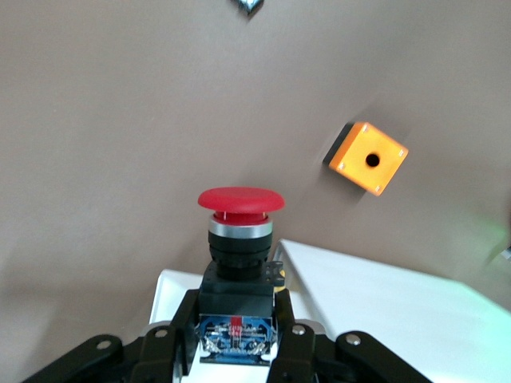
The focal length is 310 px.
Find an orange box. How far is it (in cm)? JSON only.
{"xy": [364, 155], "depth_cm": 41.9}
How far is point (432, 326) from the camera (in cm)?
33.8
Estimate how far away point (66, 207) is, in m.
0.454
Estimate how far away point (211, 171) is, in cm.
46.4
